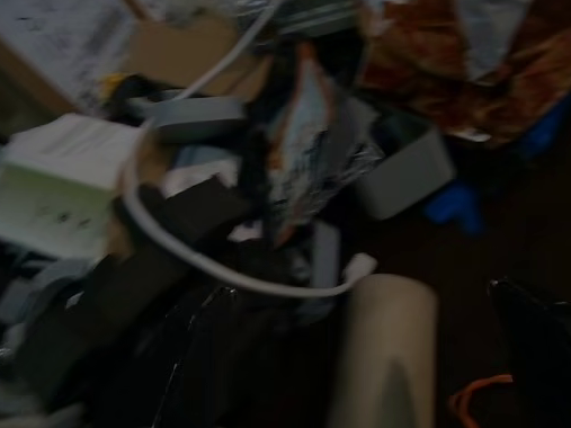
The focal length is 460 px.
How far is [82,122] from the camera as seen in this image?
0.30 metres

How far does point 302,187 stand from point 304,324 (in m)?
0.06

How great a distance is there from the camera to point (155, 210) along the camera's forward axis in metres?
0.18

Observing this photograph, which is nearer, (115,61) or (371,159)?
(371,159)

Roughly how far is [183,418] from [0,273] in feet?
0.75

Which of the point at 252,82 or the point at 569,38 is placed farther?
the point at 252,82

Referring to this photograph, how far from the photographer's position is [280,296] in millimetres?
179

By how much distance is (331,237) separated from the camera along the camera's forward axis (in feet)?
0.66

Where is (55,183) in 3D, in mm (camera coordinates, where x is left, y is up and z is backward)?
(127, 17, -261)

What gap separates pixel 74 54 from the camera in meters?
0.36

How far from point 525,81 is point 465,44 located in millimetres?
32

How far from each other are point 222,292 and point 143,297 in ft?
0.26

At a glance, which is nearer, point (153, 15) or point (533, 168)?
point (533, 168)

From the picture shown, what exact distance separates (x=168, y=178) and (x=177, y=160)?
0.01 meters

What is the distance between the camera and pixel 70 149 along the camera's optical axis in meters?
0.27

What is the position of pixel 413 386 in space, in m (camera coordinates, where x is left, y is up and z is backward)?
(-0.044, -0.059, -0.151)

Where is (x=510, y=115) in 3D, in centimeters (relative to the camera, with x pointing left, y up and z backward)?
(-10.3, 4.5, -20.5)

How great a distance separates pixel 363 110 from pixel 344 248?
0.07 meters

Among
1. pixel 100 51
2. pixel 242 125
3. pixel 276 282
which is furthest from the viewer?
pixel 100 51

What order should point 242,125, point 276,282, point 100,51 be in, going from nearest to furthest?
point 276,282 → point 242,125 → point 100,51

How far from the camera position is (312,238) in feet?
0.66

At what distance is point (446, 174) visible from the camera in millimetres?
214

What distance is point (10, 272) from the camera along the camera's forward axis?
255 millimetres
